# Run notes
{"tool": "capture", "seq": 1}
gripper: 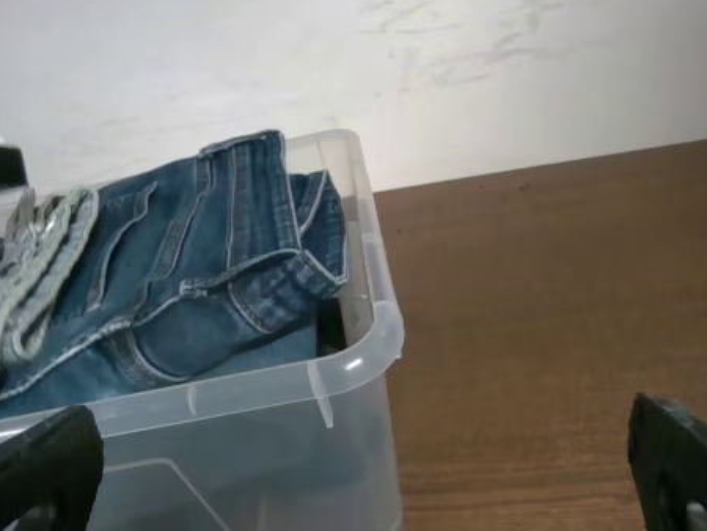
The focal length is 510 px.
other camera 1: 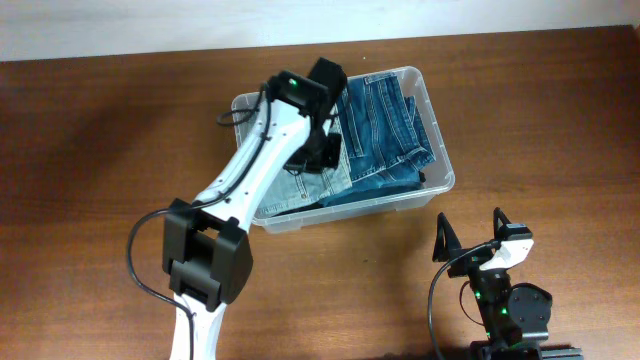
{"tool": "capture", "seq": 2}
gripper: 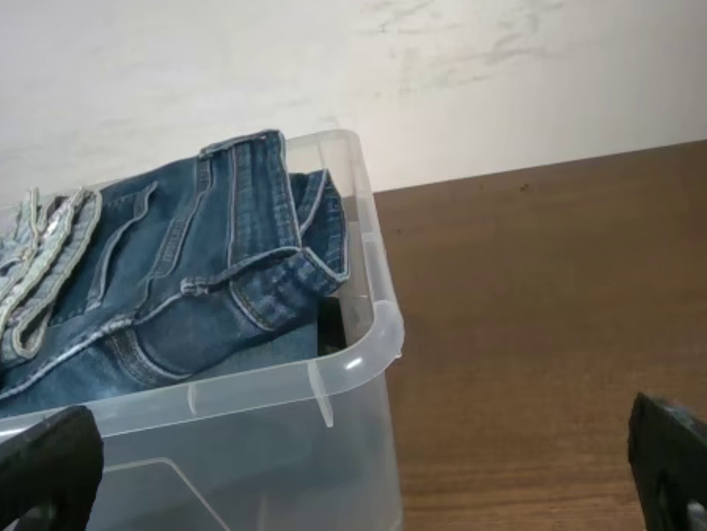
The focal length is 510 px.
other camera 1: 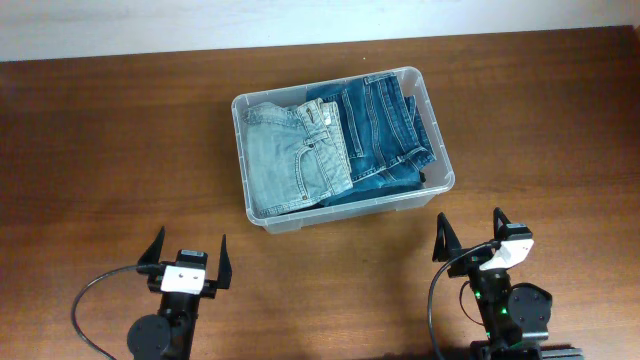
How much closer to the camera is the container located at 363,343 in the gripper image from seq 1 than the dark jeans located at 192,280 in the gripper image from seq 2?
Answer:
7 centimeters
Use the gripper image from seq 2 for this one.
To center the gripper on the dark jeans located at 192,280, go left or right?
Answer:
left
